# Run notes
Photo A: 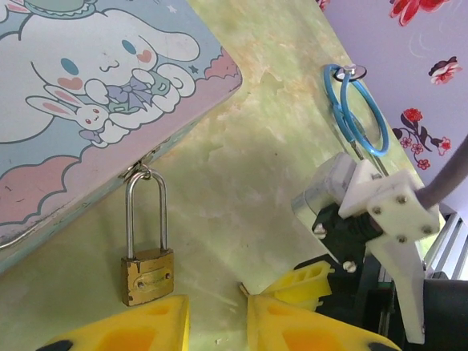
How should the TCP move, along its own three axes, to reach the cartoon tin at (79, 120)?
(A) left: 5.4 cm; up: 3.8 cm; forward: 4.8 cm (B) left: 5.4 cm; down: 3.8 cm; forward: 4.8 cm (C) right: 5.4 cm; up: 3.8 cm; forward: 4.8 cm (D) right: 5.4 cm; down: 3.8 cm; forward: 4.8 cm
(A) left: 5.4 cm; up: 3.8 cm; forward: 4.8 cm
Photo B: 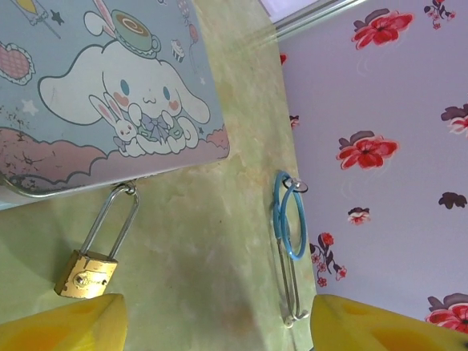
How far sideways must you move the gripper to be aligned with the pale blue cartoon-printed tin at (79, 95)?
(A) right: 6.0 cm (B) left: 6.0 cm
(B) left: 6.0 cm
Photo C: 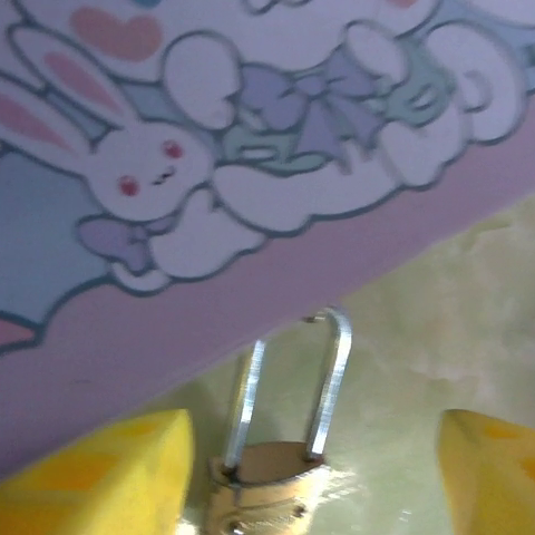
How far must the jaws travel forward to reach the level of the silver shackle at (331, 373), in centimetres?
1.0 cm
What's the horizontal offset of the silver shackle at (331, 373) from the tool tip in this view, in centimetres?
right: 0.4 cm
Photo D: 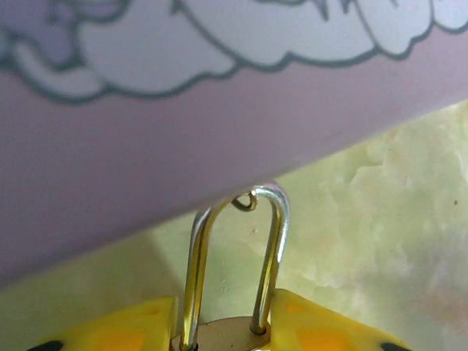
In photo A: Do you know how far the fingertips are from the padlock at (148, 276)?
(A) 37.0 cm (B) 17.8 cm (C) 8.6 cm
(C) 8.6 cm
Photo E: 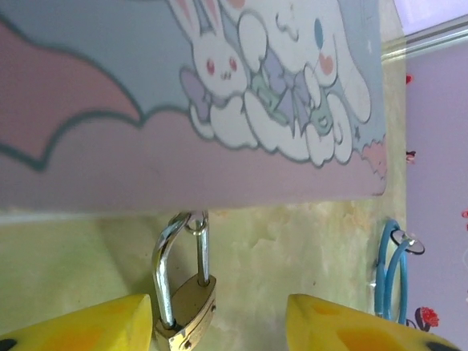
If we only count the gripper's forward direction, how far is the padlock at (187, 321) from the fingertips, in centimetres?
0.9 cm
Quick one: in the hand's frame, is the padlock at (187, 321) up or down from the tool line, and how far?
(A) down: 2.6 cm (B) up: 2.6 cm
(A) down: 2.6 cm
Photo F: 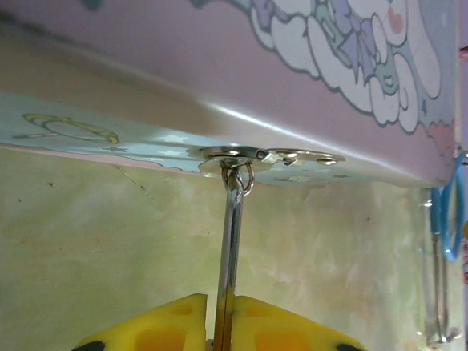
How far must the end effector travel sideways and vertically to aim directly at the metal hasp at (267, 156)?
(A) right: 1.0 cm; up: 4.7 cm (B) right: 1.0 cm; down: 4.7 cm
(A) right: 1.0 cm; up: 4.7 cm
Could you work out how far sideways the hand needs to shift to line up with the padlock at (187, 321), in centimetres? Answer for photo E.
left: 1.2 cm
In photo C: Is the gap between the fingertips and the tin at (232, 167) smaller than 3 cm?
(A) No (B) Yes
(A) No
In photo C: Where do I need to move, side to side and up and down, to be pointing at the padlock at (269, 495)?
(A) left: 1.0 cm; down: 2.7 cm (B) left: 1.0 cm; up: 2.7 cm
(A) left: 1.0 cm; down: 2.7 cm
